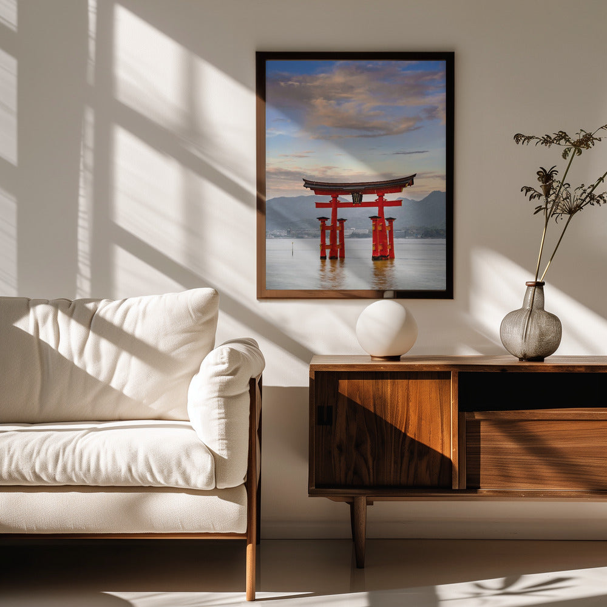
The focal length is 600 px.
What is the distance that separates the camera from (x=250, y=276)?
2.53 m

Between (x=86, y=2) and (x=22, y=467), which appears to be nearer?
(x=22, y=467)

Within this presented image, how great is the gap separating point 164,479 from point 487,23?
7.08 feet

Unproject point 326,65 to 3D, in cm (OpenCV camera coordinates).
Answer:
(10, -98, 250)

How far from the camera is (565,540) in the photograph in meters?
2.45

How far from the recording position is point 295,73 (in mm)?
2502

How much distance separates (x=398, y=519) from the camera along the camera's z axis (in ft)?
8.13

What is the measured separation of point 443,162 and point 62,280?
1.67 metres

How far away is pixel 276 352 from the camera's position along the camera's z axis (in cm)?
253

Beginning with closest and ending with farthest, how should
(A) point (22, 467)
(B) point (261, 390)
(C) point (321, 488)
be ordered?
(A) point (22, 467), (C) point (321, 488), (B) point (261, 390)

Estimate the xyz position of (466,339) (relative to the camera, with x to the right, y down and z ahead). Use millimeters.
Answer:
(676, 147, 2508)

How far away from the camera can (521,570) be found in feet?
6.95

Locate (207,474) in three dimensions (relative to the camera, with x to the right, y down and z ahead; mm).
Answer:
(-277, 496, 1749)

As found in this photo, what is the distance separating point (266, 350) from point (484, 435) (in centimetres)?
94

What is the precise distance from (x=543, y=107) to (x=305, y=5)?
1.07 meters

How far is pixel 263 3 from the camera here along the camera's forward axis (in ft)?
8.21

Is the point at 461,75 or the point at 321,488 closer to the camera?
the point at 321,488

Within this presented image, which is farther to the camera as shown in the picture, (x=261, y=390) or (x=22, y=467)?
(x=261, y=390)

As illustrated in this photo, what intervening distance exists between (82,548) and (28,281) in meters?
1.11

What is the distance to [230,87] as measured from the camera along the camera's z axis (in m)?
2.52

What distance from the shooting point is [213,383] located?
5.87 ft

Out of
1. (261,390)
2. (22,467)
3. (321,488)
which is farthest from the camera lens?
(261,390)

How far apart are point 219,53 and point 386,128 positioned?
0.76 meters
